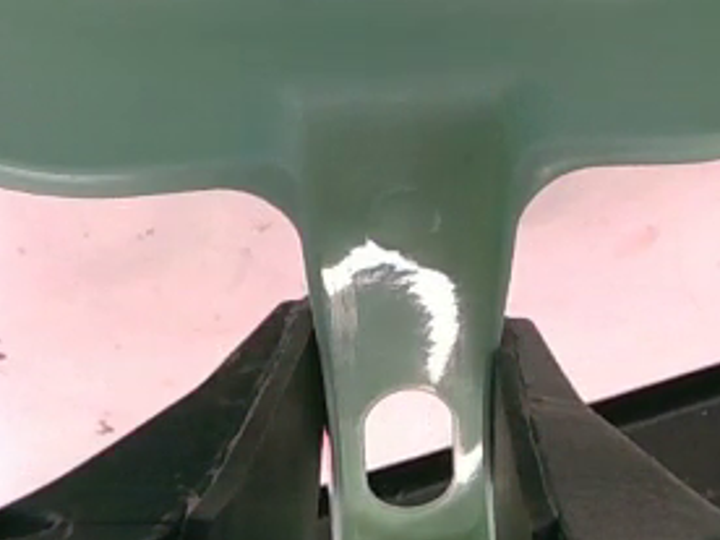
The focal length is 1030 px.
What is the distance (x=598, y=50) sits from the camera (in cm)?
12.5

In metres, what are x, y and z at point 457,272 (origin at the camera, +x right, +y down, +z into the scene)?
(0.012, 0.000, 0.126)

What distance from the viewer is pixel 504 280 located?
12.7 centimetres

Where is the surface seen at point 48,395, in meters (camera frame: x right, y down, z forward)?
(-0.070, 0.028, 0.241)

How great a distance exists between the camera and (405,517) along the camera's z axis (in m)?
0.15

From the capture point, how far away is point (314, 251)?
124 millimetres

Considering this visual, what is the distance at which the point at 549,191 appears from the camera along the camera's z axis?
0.642 ft

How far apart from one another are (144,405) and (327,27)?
0.462 feet

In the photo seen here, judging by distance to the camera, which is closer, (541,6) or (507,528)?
(507,528)

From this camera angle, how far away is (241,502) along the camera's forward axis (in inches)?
3.66

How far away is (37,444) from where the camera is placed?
0.854ft

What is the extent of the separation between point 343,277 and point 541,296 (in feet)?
0.36

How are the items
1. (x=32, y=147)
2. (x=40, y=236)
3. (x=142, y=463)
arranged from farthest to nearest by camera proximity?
(x=40, y=236) > (x=32, y=147) > (x=142, y=463)

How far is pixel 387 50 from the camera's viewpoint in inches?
4.96

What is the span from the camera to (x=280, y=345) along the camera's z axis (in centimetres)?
12.8

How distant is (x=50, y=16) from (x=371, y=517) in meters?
0.08

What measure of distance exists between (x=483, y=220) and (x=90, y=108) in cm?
4.8

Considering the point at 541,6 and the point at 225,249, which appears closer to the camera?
the point at 541,6

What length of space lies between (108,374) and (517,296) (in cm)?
9.3

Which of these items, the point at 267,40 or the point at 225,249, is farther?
the point at 225,249

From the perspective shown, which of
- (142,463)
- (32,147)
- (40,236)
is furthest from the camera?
(40,236)

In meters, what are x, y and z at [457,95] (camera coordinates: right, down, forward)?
(0.012, -0.020, 0.119)
